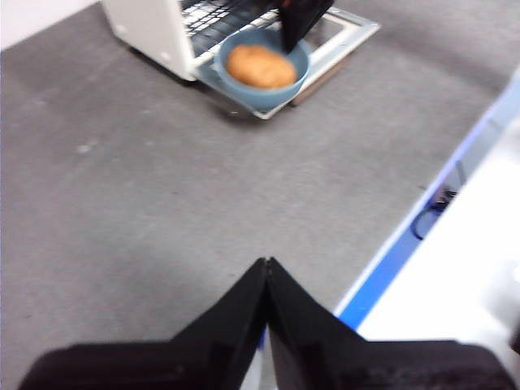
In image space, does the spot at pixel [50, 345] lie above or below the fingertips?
In the 2D image, the spot at pixel [50, 345] is below the fingertips.

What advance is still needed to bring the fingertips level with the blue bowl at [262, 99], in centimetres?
Around 41.5 cm to go.

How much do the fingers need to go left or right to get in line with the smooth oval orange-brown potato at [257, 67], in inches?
Estimate: 0.5 in to the left.

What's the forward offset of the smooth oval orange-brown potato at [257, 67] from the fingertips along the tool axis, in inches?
17.4 in ahead.

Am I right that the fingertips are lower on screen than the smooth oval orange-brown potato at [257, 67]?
Yes.

